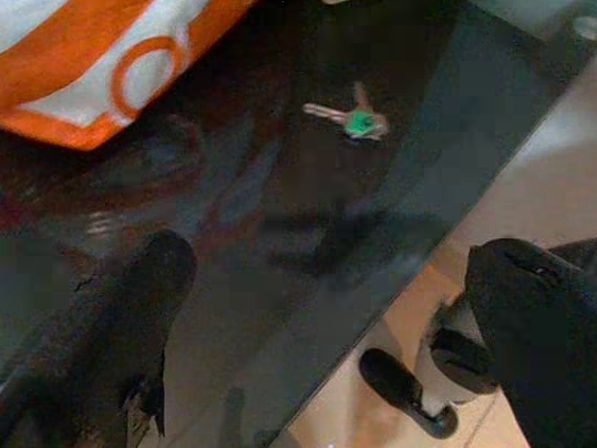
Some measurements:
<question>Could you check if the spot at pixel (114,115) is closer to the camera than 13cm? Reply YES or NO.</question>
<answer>NO</answer>
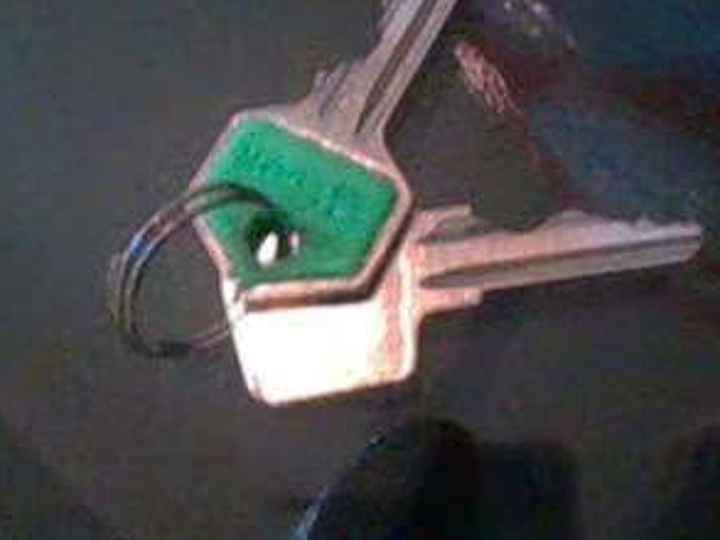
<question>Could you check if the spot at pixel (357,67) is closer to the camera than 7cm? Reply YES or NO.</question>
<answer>NO</answer>
